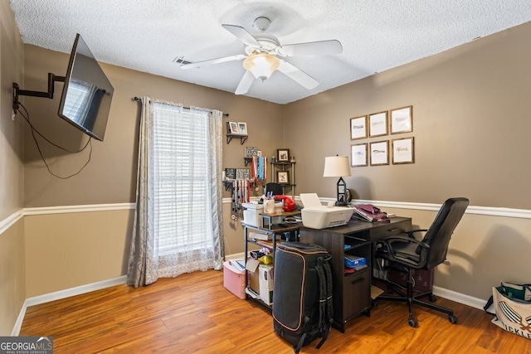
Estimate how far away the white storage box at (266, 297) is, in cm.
227.4
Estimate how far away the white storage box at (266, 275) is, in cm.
227.0
